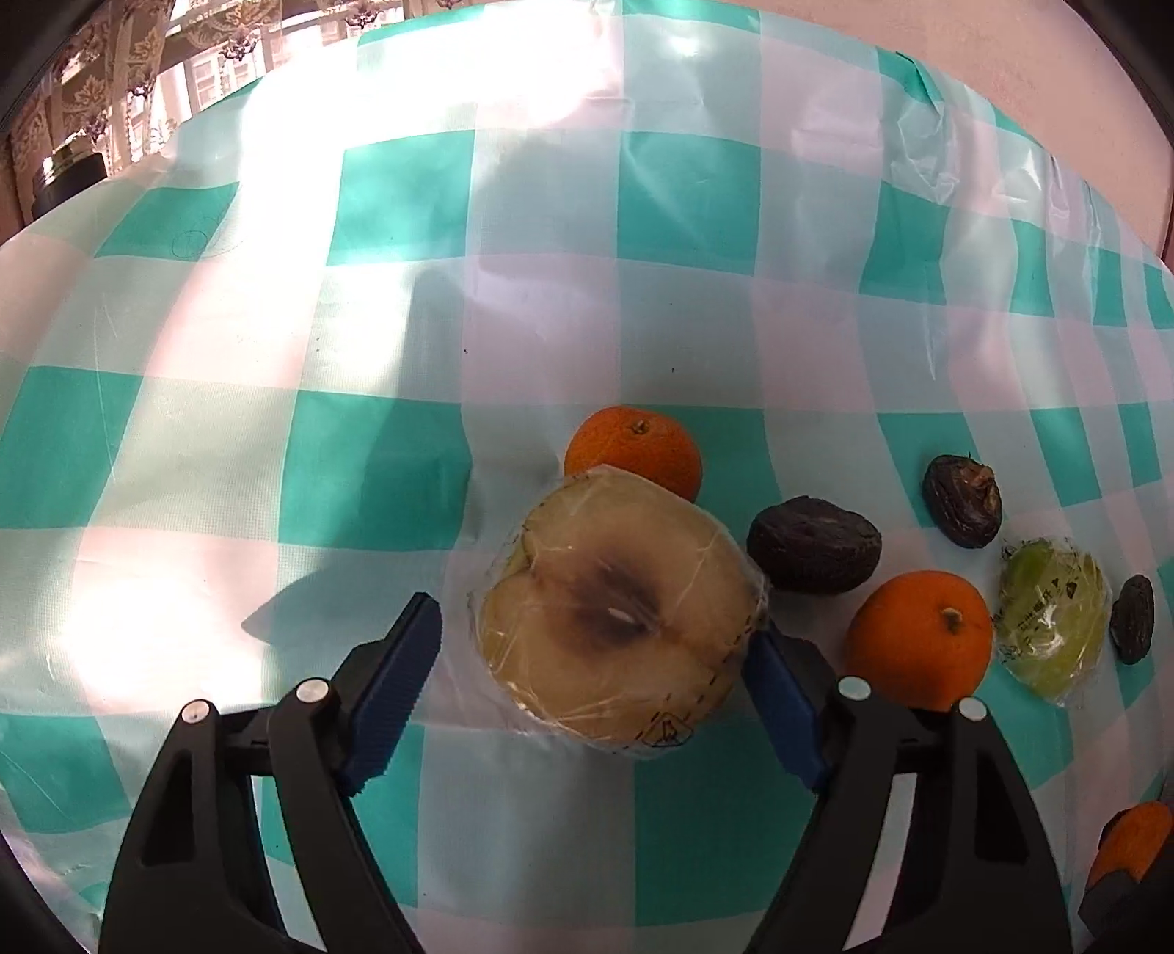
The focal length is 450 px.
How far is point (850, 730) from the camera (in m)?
0.060
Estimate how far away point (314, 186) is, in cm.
13.0
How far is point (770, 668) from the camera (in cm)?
8.5
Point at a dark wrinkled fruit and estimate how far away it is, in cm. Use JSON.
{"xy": [808, 544], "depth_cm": 10.5}
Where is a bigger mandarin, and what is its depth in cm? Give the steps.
Pixel: (650, 445)
Endpoints: (573, 436), (701, 462)
Size in pixels = sqrt((701 - 573)**2 + (462 - 436)**2) = 131 px
Physical size ~ 3.9 cm
Depth = focal length * physical size / size in pixels = 450 * 3.9 / 131 = 13.4 cm
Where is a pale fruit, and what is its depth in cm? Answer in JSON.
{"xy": [625, 604], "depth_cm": 9.4}
